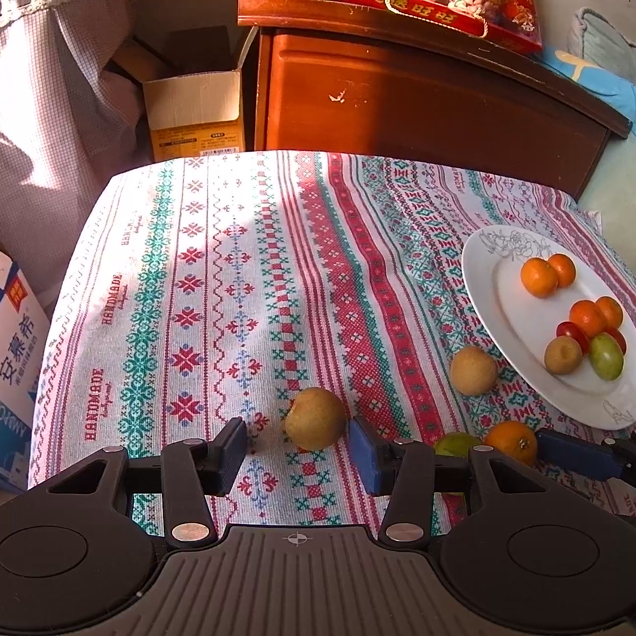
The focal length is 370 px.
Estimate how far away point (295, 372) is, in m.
0.195
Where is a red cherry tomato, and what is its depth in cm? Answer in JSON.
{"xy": [568, 328], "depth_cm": 21.7}
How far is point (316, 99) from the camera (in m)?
0.293
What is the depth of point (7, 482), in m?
0.315
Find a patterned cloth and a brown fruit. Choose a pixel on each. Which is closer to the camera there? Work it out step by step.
Patterned cloth: pixel (225, 285), depth ≈ 22.8 cm
Brown fruit: pixel (315, 422), depth ≈ 15.8 cm
Compare the depths: 15.8 < 22.8
Closer: brown fruit
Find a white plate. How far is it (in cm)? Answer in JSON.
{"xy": [519, 321], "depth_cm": 23.2}
